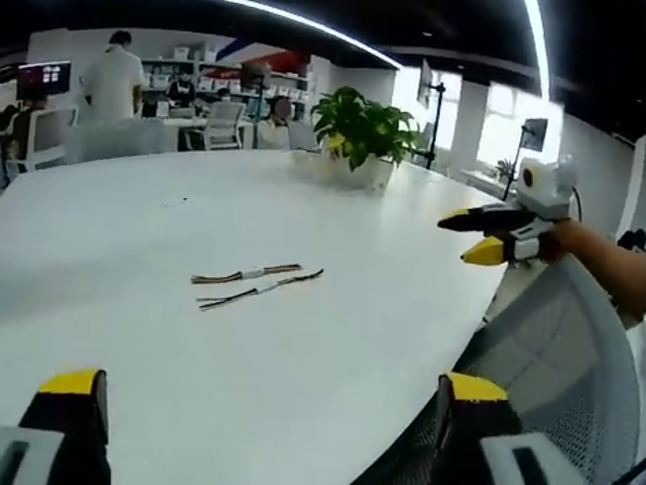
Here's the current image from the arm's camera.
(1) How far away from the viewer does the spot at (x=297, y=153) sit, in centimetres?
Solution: 96.6 centimetres
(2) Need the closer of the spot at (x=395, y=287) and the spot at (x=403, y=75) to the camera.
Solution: the spot at (x=395, y=287)
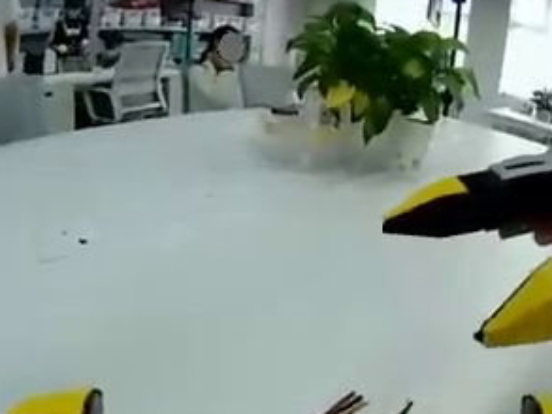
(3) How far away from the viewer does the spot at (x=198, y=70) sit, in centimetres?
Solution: 212.4 centimetres
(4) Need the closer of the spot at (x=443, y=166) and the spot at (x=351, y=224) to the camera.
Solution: the spot at (x=351, y=224)
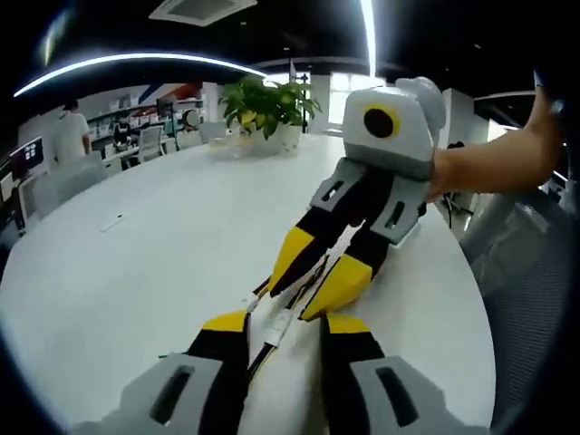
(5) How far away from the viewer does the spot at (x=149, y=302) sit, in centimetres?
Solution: 13.5 centimetres
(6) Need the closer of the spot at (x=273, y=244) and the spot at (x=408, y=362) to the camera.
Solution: the spot at (x=408, y=362)
